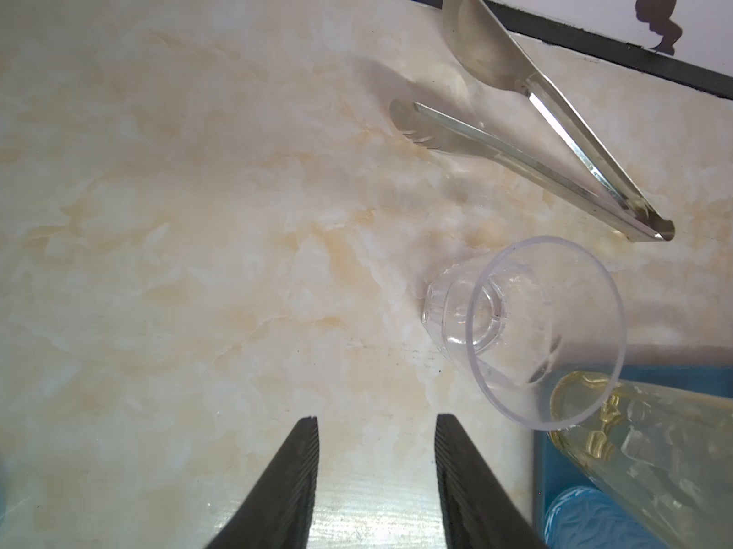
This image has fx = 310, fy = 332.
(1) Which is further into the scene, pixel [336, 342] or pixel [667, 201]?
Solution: Pixel [667, 201]
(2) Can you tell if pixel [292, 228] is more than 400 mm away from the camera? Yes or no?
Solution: No
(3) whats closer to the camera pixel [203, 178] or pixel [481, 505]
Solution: Pixel [481, 505]
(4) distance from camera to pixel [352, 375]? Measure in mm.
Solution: 216 mm
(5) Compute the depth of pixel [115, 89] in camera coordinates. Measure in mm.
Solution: 197 mm
